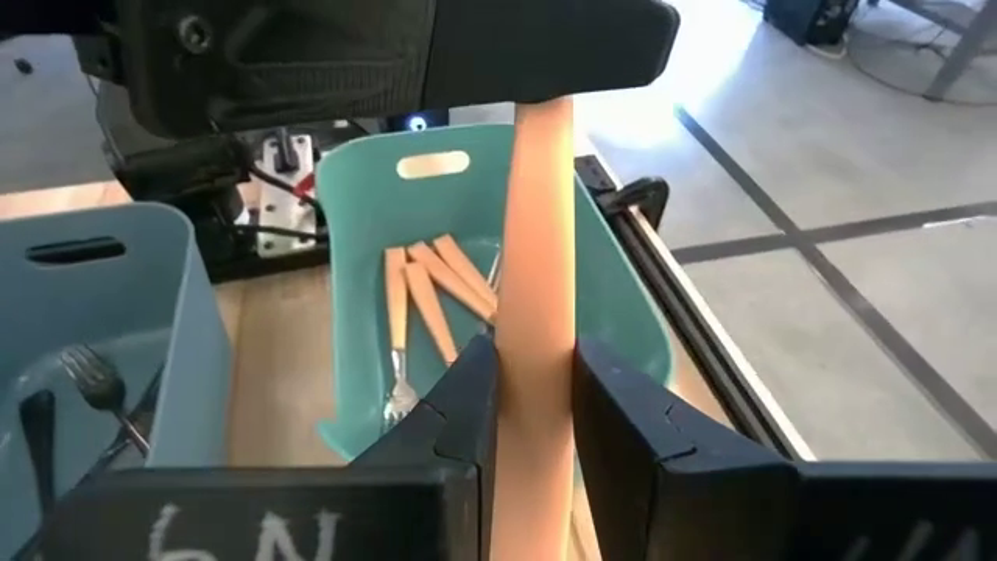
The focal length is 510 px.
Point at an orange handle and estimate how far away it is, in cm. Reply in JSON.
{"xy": [536, 312], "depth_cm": 9.8}
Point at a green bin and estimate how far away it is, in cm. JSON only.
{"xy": [614, 312], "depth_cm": 32.5}
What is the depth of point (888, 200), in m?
1.919
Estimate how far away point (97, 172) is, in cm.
186.9
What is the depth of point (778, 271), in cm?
165.1
